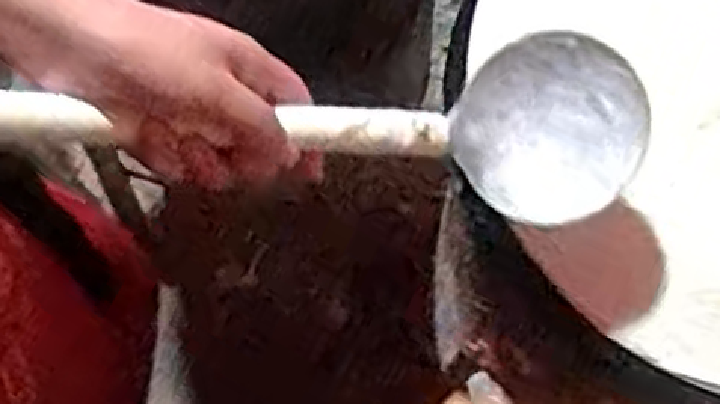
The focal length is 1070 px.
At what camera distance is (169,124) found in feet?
1.500

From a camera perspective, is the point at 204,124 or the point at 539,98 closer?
the point at 204,124

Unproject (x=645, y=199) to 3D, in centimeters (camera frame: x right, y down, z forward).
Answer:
(16.1, -0.1, 60.2)

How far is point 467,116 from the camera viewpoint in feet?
1.851

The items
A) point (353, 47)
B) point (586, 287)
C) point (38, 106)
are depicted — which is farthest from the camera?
point (353, 47)

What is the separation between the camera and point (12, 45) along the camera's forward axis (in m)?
0.442

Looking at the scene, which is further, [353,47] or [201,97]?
[353,47]

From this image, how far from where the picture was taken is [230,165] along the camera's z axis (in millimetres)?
487

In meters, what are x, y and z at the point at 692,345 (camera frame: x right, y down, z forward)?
(0.183, 0.079, 0.586)

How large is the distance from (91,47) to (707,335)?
363 mm

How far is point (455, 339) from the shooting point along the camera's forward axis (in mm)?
979

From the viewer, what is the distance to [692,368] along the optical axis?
0.583 metres

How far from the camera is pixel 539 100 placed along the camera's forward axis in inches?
21.89

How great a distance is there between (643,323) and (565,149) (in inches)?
4.49

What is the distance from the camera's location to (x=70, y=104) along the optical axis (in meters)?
0.446

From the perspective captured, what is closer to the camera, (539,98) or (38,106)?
(38,106)

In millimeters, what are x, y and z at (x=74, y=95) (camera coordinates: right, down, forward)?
(-119, -44, 448)

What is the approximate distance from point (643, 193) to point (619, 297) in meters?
0.061

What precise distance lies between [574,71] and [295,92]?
144mm

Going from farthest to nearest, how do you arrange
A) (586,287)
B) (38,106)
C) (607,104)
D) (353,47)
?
(353,47)
(586,287)
(607,104)
(38,106)

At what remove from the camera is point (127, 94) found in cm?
44.8

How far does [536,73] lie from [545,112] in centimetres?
2.1

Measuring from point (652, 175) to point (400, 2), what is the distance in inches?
11.76
